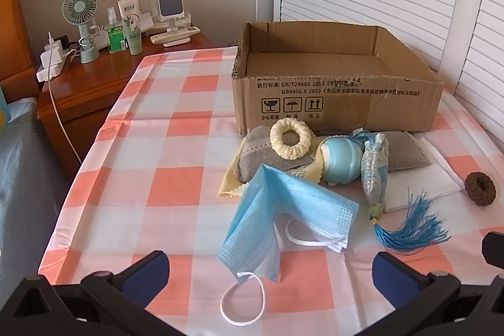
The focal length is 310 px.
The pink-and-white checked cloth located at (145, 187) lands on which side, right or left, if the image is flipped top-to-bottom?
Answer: Left.
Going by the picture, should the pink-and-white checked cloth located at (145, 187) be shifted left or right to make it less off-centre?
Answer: Right.
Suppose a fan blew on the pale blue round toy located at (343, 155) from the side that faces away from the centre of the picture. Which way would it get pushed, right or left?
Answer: Left.
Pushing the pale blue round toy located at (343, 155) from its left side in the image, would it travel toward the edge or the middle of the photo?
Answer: The edge.
